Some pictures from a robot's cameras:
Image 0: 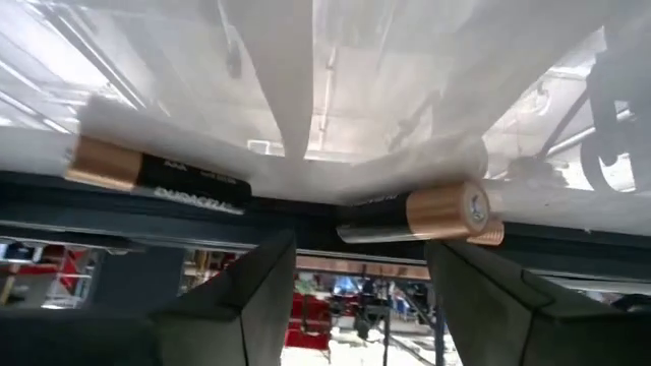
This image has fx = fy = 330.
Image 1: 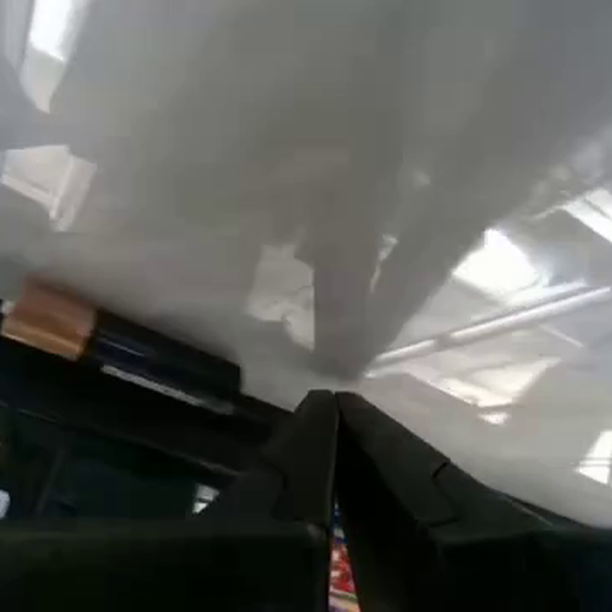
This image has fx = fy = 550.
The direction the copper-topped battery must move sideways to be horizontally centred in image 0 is left.
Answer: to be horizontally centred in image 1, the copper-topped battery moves right.
